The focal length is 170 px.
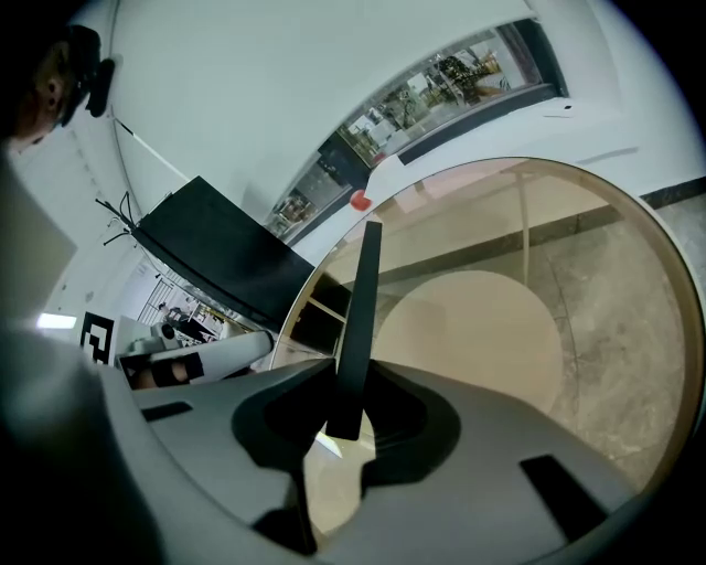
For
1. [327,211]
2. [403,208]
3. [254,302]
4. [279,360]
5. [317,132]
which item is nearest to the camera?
[279,360]

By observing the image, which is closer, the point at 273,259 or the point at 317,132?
the point at 317,132

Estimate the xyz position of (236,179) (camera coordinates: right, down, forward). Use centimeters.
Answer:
(-64.6, -56.0, 73.9)

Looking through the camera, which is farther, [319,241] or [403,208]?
[319,241]

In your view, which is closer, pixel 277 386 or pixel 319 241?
pixel 277 386

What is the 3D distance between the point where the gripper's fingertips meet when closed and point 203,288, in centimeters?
68.1

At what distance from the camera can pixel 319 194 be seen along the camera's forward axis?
1012mm

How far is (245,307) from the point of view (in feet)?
1.969

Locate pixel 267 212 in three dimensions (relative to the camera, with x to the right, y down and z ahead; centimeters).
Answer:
(-51.1, -40.5, 90.3)

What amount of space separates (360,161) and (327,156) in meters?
0.153

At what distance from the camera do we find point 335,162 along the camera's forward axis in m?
0.625

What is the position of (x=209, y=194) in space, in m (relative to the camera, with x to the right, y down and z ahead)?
(-0.628, -0.372, 0.551)

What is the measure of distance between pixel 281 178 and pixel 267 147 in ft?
0.518

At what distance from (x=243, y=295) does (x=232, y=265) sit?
130 millimetres

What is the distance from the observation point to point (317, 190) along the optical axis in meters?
0.986

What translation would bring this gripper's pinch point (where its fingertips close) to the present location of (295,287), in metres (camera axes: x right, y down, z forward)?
(-0.271, -0.016, 0.677)

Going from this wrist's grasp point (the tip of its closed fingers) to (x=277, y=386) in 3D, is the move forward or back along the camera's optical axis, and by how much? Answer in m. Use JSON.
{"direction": "back", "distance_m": 0.045}

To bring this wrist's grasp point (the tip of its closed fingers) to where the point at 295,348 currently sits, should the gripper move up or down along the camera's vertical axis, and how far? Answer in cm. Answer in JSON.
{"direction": "down", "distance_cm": 11.0}

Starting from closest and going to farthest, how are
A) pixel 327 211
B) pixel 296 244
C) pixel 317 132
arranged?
pixel 317 132
pixel 327 211
pixel 296 244

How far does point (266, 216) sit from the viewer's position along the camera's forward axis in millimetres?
937

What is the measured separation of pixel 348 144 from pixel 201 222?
0.695 metres

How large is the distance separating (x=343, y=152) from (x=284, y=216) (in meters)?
0.712

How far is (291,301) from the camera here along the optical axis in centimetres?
75.4

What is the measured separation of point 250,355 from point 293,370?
0.217 feet

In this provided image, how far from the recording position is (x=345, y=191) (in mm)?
817

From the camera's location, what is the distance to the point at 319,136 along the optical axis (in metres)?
0.504

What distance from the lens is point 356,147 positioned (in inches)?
25.88
